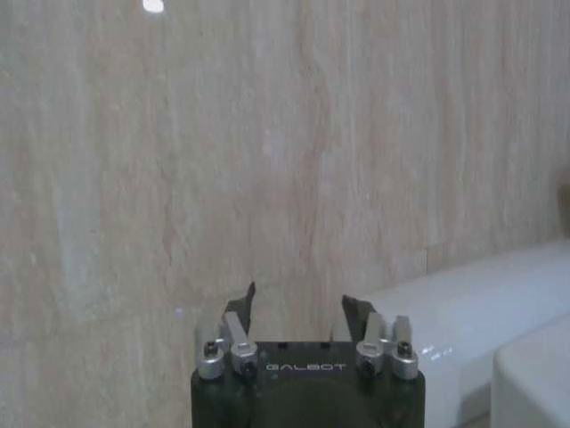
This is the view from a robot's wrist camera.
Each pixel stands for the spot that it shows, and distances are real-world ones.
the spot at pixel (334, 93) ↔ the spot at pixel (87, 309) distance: 0.37 metres
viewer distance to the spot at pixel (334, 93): 0.42 metres
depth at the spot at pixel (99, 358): 0.32 metres
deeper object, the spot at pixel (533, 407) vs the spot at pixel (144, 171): the spot at pixel (144, 171)
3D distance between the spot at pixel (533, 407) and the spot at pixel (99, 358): 0.39 metres
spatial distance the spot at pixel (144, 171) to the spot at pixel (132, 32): 0.12 metres
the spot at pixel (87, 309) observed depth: 0.32 metres
